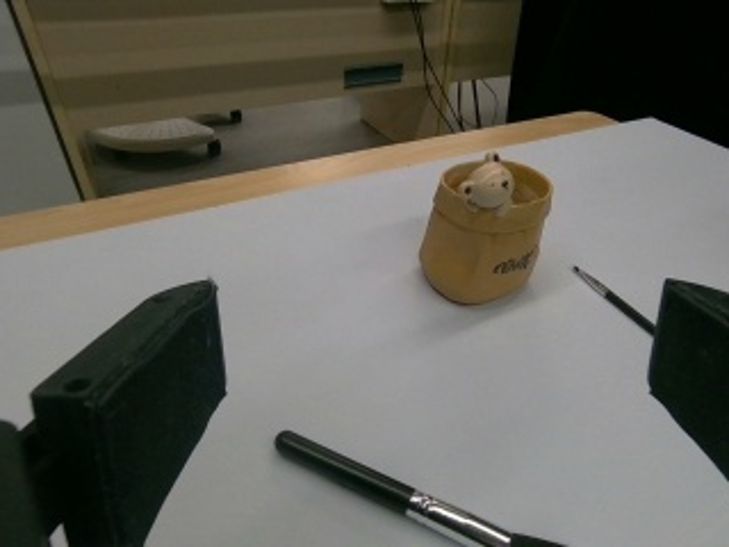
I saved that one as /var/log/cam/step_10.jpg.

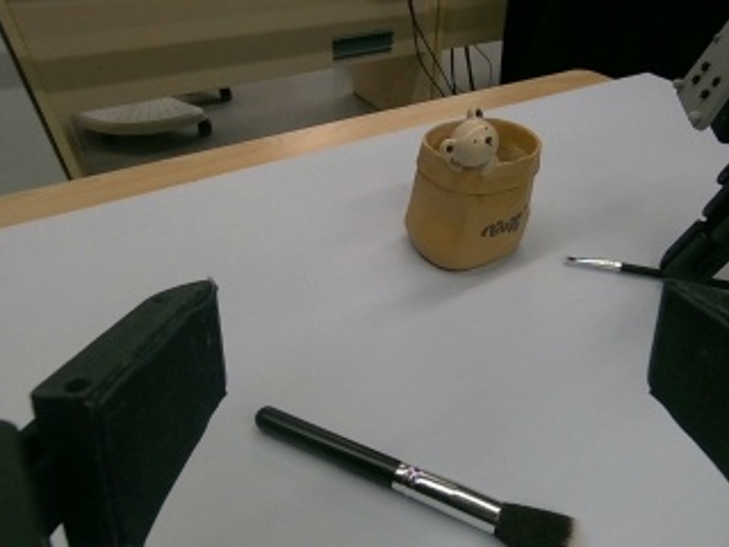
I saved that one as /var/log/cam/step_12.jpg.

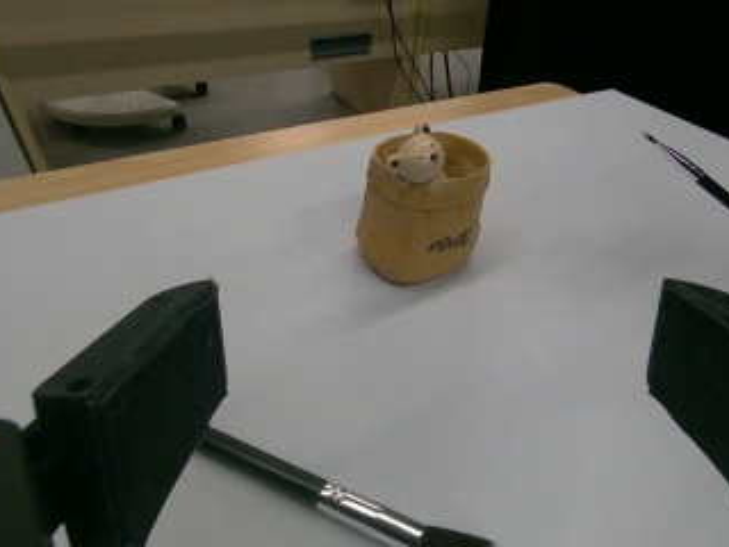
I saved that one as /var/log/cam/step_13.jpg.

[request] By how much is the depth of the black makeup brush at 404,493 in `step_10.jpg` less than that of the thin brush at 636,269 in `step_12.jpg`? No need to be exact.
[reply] 11 cm.
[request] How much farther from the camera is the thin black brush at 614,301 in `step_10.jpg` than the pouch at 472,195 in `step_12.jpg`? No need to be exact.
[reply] 6 cm.
